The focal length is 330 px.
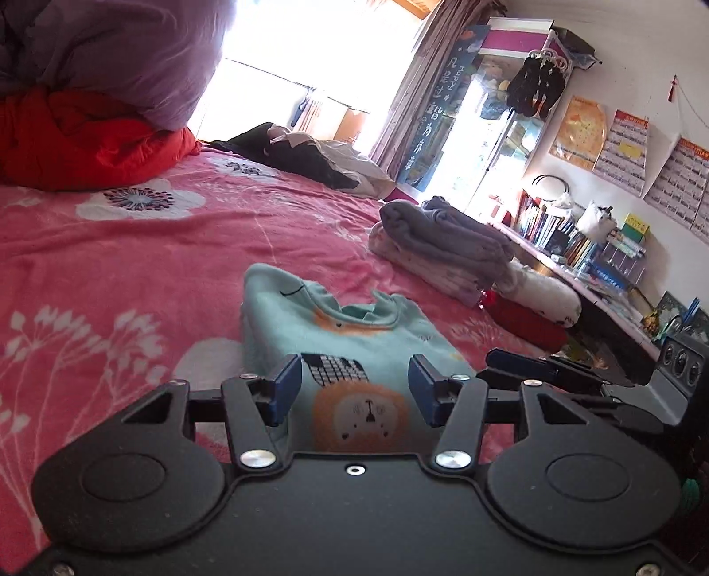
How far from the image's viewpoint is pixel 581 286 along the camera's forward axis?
1.051m

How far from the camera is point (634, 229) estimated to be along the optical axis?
118.4 centimetres

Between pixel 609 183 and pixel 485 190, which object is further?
pixel 485 190

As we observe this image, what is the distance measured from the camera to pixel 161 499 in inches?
1.68

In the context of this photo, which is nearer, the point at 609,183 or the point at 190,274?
the point at 190,274

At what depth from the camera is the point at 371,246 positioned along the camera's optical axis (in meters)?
0.639

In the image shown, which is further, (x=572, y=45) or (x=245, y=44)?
(x=245, y=44)

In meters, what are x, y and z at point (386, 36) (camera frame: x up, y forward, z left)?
(2.692, 2.814, -0.327)

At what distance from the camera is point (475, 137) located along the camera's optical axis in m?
1.866

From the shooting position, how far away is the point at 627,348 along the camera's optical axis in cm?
105.2

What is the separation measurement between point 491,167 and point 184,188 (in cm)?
171.1

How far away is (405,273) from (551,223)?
4.501ft

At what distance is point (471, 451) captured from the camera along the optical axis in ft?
0.204

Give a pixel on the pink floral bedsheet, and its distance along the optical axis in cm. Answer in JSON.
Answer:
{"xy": [132, 265], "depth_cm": 27.5}

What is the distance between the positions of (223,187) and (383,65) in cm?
328.0

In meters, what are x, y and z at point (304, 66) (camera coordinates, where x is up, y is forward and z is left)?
(2.261, 2.840, 0.529)

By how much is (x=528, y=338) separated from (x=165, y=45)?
83.0cm

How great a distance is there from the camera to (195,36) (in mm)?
376
